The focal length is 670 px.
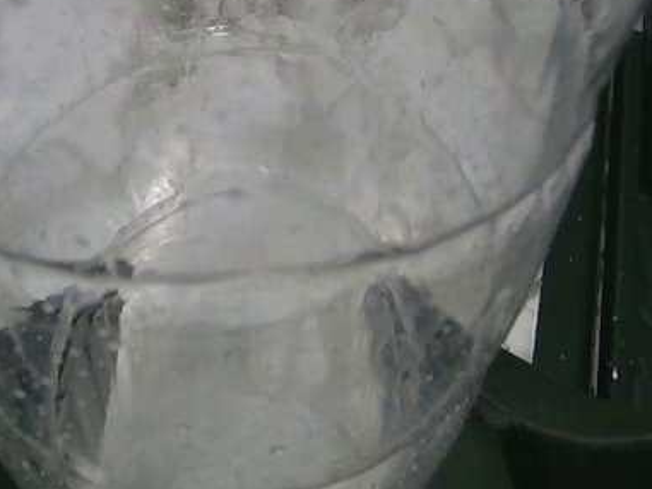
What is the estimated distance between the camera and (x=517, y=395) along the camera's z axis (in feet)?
0.270

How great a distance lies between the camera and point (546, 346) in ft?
1.020

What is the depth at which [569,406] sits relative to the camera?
3.11 inches

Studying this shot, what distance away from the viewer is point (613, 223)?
347mm

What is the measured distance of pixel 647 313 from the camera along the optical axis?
0.329 metres

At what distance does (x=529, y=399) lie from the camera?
8.1 centimetres

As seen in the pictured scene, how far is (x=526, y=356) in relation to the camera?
0.303 meters
